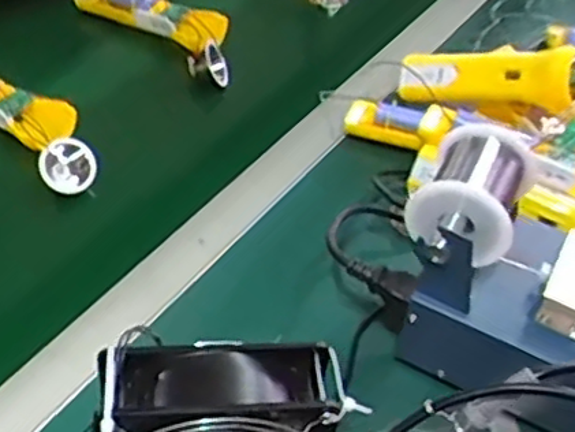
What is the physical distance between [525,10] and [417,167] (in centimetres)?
29.3

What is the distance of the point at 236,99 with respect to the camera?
53.40 inches

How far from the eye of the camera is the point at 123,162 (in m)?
0.962

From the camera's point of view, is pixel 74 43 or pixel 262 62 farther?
pixel 262 62

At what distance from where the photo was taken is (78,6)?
0.811 m

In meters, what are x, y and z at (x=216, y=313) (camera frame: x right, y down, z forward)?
(-0.054, 0.074, 0.591)

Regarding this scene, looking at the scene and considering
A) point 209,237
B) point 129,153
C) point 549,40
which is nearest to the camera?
point 209,237

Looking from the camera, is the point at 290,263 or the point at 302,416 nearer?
the point at 302,416

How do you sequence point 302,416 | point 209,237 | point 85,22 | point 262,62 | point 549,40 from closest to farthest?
point 302,416
point 209,237
point 549,40
point 85,22
point 262,62

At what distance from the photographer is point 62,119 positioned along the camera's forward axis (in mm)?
664

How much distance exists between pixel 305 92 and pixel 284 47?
0.460ft

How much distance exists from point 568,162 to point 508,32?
249mm

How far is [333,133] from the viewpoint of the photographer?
2.244ft

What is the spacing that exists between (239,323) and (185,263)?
62 mm

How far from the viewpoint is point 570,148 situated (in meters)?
0.613

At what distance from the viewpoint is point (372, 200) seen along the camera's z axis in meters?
0.595

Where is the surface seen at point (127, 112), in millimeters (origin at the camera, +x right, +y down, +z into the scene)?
(-187, -121, 907)

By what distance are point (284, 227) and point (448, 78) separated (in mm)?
207

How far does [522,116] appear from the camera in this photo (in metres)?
0.651

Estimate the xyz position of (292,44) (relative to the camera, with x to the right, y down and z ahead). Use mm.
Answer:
(8, -271, 1233)

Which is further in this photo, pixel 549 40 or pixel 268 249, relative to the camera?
pixel 549 40

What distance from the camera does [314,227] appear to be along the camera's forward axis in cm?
61.2

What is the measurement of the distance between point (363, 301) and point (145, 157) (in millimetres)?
473
